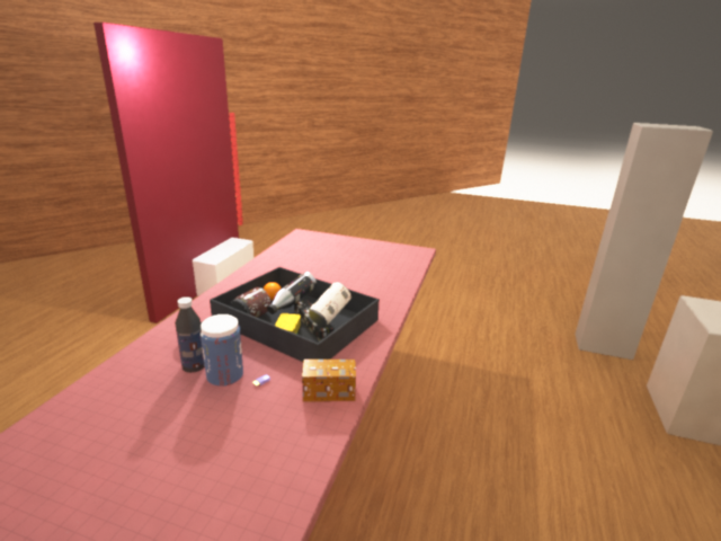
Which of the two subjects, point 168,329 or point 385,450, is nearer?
point 168,329

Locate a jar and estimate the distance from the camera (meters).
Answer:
(222, 349), 1.004 meters

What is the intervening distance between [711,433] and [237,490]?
189.8 cm

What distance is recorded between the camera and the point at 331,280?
1.61 metres

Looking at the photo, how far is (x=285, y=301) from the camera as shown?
129.9 centimetres

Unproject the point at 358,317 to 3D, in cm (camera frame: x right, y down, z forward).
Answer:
(-0.5, 13.2, 124.0)

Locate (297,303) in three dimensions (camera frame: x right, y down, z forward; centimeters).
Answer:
(-19.2, 10.2, 135.5)

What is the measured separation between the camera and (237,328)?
40.45 inches

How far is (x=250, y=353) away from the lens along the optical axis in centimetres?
117.6

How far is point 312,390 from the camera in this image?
99.9cm

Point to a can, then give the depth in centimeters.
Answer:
(329, 304), 121.5 centimeters

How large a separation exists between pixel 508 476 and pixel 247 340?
107.5cm

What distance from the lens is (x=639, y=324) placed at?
7.228 feet

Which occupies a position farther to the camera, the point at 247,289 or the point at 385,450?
the point at 385,450

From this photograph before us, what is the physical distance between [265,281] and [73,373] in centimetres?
123.2

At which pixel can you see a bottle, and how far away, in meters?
(292, 292), 1.319 meters

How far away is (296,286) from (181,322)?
383 mm

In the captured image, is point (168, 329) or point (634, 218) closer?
point (168, 329)

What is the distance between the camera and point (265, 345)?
47.69 inches

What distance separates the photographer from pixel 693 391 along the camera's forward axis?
1710mm
